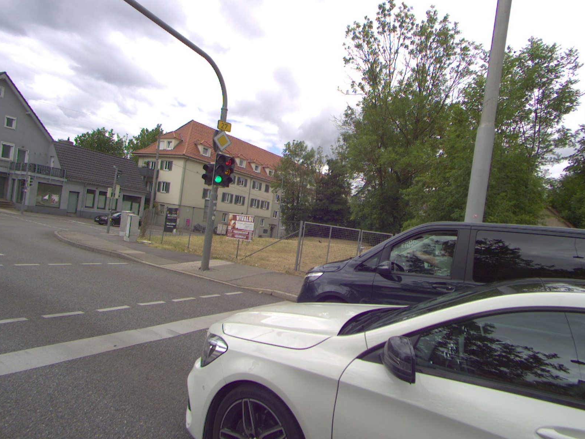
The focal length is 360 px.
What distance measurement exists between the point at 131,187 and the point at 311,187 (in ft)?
72.2

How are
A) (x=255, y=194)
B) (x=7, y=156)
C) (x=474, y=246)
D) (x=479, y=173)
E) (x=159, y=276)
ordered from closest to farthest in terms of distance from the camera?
(x=474, y=246) → (x=479, y=173) → (x=159, y=276) → (x=7, y=156) → (x=255, y=194)

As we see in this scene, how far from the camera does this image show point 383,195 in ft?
84.1

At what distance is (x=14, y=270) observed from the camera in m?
7.70

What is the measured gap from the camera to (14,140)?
36386 mm

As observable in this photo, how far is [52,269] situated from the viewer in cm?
828

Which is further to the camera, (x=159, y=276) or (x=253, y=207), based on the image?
(x=253, y=207)

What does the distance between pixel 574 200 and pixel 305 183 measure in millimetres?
27241

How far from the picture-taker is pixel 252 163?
6110cm

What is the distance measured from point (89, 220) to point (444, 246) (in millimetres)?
40181

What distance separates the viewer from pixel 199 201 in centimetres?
5105

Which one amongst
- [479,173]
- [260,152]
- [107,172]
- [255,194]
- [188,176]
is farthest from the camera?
[260,152]

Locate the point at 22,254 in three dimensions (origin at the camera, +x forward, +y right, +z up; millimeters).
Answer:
(10054, -7281, -902)

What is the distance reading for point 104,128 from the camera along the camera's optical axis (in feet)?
163

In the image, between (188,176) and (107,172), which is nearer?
(107,172)

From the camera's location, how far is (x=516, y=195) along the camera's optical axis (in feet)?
36.2

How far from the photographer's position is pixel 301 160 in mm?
44557

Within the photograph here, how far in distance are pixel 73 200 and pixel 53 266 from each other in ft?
110

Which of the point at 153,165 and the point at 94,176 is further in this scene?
the point at 153,165

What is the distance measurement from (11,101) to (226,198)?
26.9 m

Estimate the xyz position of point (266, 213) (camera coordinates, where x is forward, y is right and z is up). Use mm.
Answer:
(64265, -4578, 945)

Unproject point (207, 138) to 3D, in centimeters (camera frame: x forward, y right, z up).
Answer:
(5522, -1269, 1177)

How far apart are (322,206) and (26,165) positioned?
29833 mm
